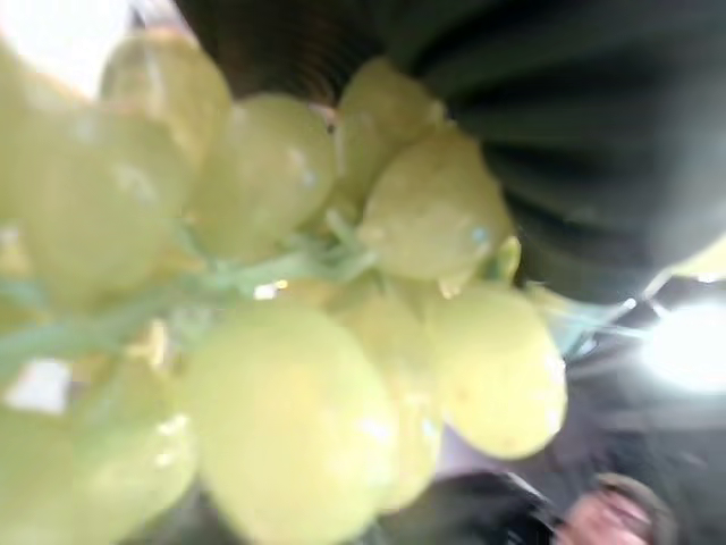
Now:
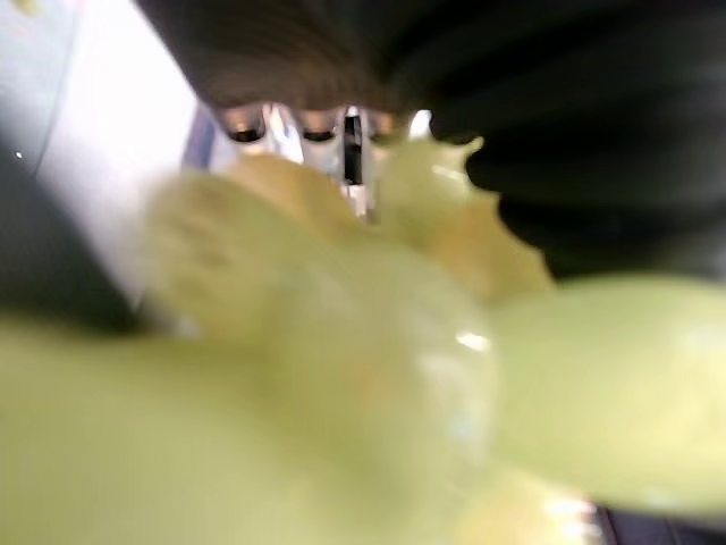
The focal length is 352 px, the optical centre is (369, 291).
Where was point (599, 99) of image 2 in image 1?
on the gripper
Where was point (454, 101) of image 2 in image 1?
on the gripper
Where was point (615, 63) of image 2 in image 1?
on the gripper
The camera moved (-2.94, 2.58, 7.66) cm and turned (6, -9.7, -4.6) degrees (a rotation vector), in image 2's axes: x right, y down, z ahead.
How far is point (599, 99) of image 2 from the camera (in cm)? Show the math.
Match in image 1: it moves with the camera, so can't triangulate
Depth by eye: about 4.8 cm
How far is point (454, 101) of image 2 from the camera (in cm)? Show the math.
Match in image 1: it moves with the camera, so can't triangulate
Depth by eye: about 6.0 cm
